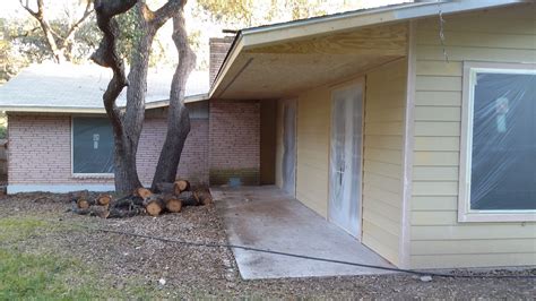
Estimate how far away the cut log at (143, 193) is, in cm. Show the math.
Opposite edges: (135, 193), (152, 193)
Real size: about 35.1 cm
Size in pixels = 152 - 135 = 17 px
Focal length: about 460 px
Depth = focal length * real size / size in pixels = 460 * 35.1 / 17 = 949.8 cm
